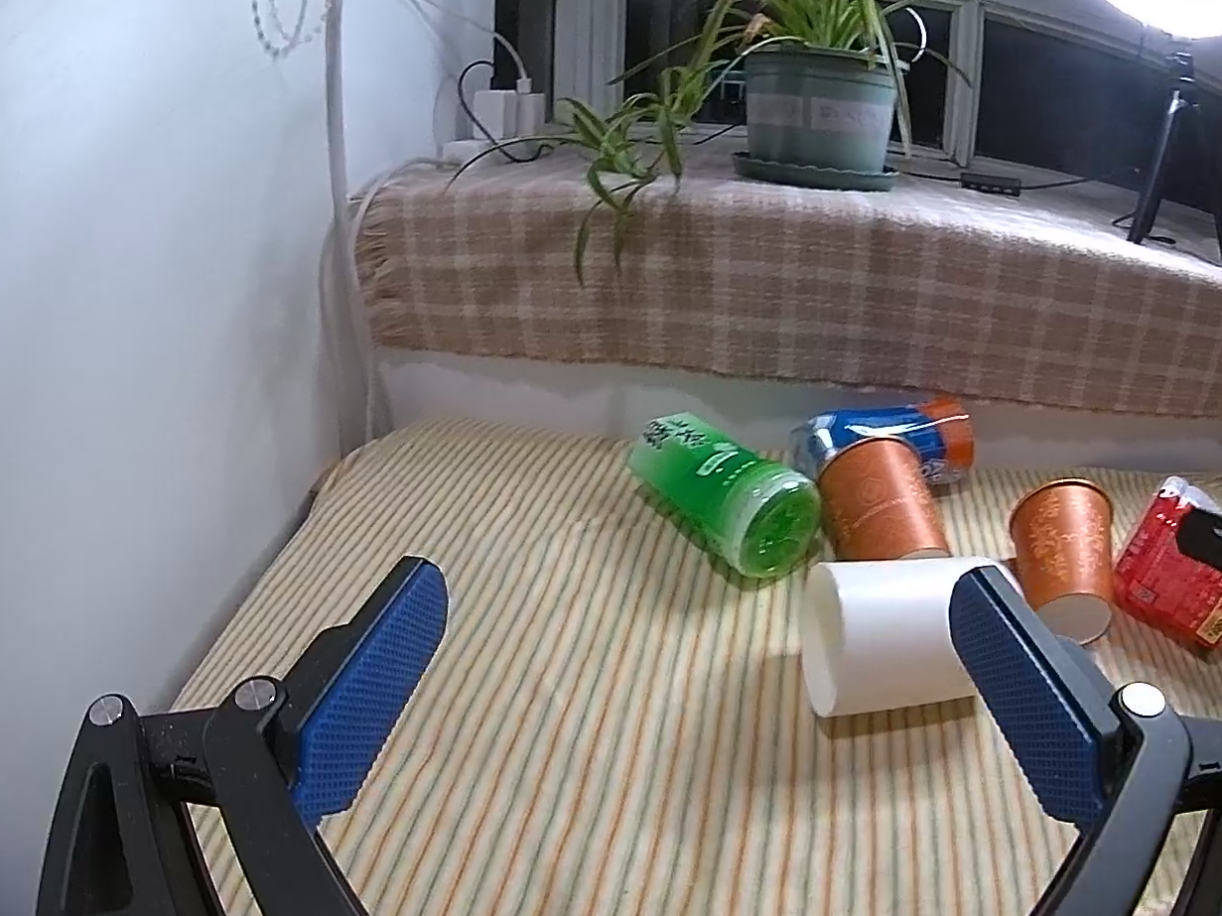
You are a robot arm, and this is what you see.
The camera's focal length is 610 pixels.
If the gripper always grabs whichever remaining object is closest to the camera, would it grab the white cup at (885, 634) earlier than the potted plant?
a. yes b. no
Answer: a
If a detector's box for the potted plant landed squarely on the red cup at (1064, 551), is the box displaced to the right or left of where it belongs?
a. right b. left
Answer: a
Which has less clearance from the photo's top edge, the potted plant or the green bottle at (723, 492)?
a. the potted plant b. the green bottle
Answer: a
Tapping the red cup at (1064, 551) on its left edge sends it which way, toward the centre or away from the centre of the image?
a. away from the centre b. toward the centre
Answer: a
